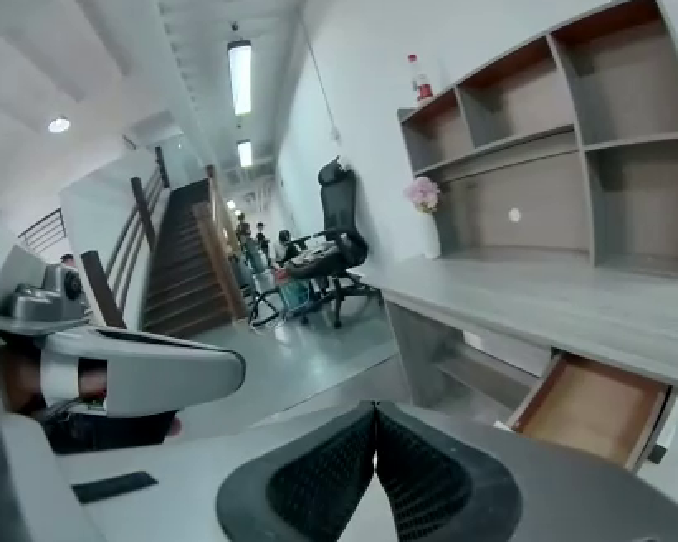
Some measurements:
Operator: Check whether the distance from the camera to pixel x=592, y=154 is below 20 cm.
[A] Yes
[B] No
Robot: [B]
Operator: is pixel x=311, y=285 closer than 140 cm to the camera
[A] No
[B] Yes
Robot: [A]
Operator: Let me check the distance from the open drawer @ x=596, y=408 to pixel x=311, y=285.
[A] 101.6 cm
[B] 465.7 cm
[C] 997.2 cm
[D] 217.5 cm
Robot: [D]
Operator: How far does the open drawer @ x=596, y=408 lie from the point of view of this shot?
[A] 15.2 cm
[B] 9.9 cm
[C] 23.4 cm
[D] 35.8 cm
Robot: [C]
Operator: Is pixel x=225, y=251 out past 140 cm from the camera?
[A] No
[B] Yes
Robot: [B]
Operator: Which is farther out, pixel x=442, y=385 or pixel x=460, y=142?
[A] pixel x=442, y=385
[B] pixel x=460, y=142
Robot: [A]
